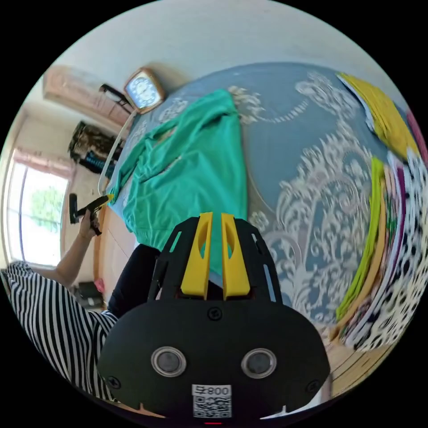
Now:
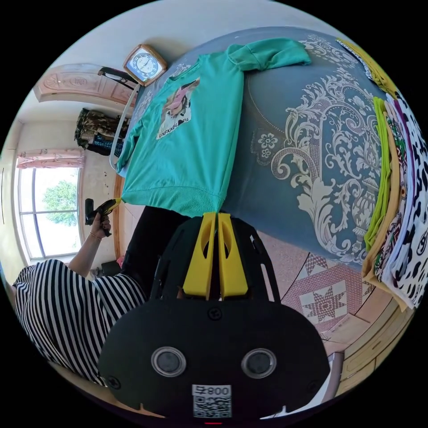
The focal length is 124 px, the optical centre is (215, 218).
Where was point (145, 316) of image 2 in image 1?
on the gripper
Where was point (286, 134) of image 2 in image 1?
[277, 215]
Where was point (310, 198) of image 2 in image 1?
[292, 283]
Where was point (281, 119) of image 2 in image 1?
[273, 196]
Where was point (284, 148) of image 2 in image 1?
[274, 231]
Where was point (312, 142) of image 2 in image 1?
[302, 227]
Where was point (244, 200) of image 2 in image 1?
hidden
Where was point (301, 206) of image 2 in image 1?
[282, 289]
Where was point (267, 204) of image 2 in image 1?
hidden
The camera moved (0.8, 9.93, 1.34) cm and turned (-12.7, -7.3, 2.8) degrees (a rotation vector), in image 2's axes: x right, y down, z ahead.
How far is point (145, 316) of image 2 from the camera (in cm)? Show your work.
Same point in image 1: it moves with the camera, so can't triangulate
Depth by eye ≈ 4.0 cm
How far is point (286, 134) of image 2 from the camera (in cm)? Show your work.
Same point in image 1: (277, 215)
Lens distortion: too large to triangulate
Depth by eye ≈ 17.8 cm
